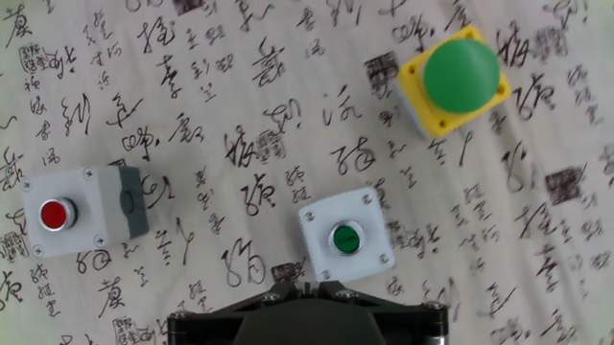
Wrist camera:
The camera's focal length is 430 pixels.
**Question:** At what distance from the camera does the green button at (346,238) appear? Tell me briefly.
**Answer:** About 36.5 centimeters.

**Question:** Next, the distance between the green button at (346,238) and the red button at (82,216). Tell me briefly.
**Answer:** Best guess: 23.2 centimeters.

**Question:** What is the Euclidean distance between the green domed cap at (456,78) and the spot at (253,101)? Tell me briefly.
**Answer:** Approximately 20.2 centimeters.

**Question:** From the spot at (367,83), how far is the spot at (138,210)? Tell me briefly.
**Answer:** Somewhere around 26.8 centimeters.

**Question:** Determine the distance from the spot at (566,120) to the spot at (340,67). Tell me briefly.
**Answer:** That's roughly 22.7 centimeters.

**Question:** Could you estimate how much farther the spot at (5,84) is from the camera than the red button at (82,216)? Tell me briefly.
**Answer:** It's 8.8 centimeters farther away.

